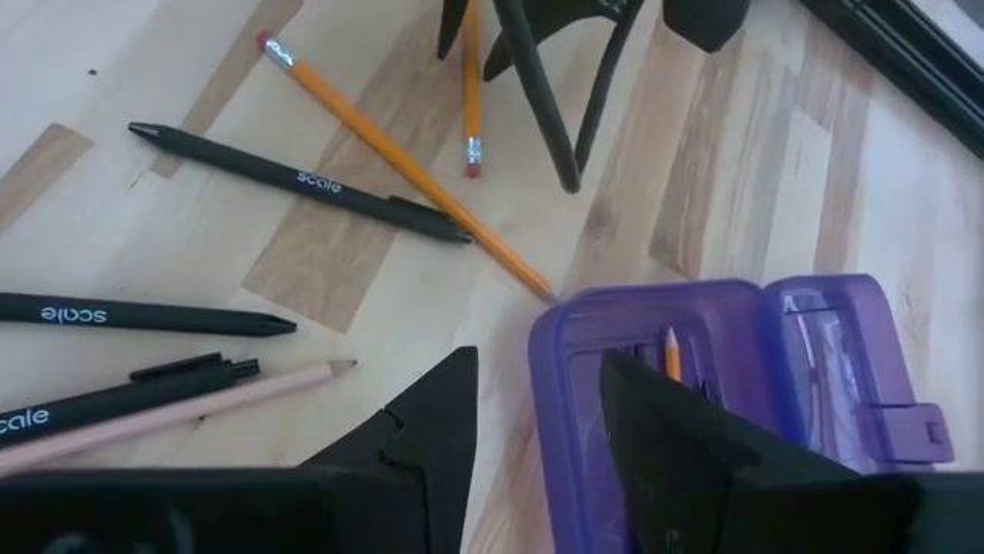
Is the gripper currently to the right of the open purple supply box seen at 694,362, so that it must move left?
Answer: No
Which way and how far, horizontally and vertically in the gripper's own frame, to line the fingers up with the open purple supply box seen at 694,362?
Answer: Right by 0.102 m, then down by 0.086 m
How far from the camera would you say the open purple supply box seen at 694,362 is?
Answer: 0.281 m
